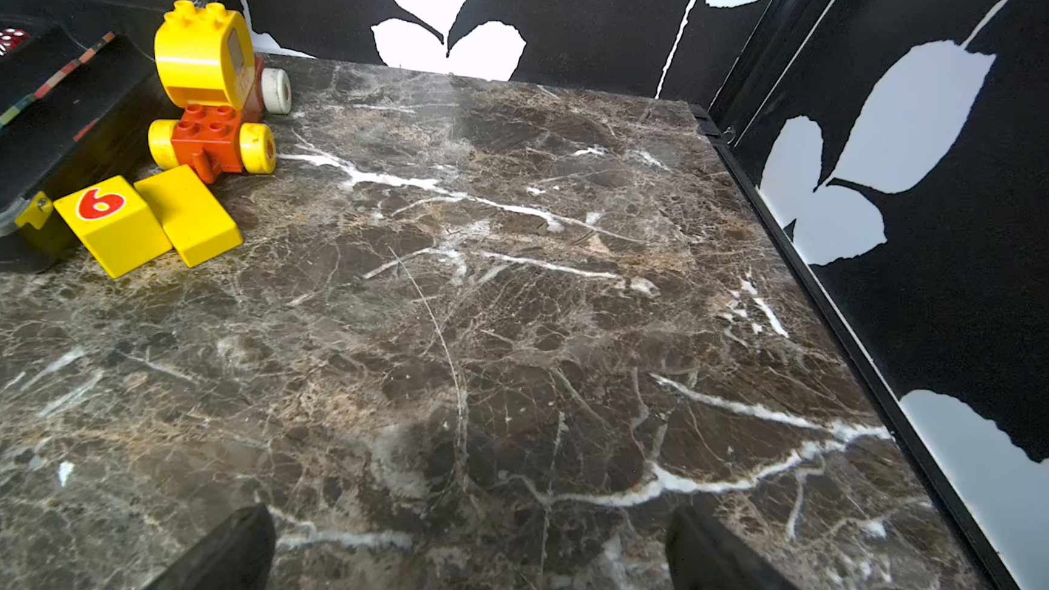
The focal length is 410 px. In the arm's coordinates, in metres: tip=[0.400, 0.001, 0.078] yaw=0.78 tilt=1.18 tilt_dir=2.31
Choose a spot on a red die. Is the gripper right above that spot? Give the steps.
Red die: pixel (3, 40)
Going straight down, the gripper lands at: (449, 572)
Error right in the picture ≈ -0.301 m
Error up in the picture ≈ 0.261 m
Picture right, in the arm's axes = (cos(yaw), sin(yaw)) = (cos(0.78), sin(0.78)) = (0.711, 0.703)
Picture up, in the arm's axes = (-sin(yaw), cos(yaw)) = (-0.703, 0.711)
Move = error right × picture right + error up × picture up = -0.301 × (0.711, 0.703) + 0.261 × (-0.703, 0.711) = (-0.397, -0.026) m
Goal = tip + move = (0.400, 0.001) + (-0.397, -0.026) = (0.003, -0.025) m
Length of the move = √((-0.397)² + (-0.026)²) = 0.398 m
Lined up (within 0.02 m)? 0.398 ≥ 0.02, so no
